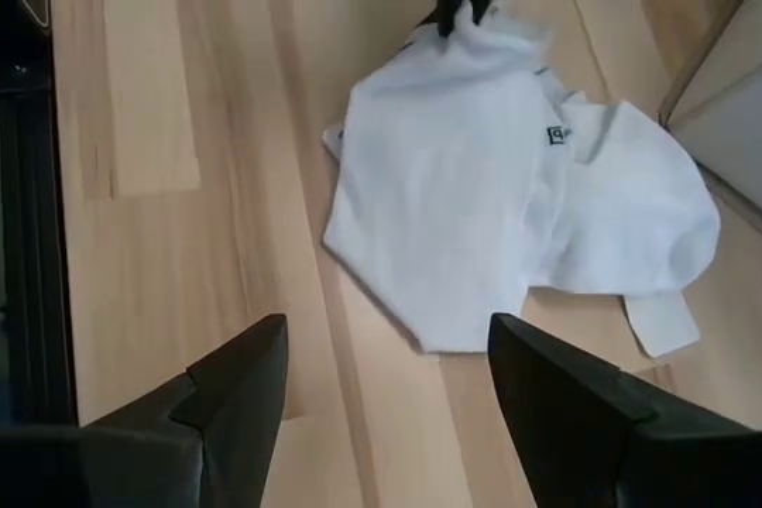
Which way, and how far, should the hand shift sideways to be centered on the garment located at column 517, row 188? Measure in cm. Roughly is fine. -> 6 right
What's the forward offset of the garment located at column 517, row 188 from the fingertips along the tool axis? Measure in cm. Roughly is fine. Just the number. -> 9
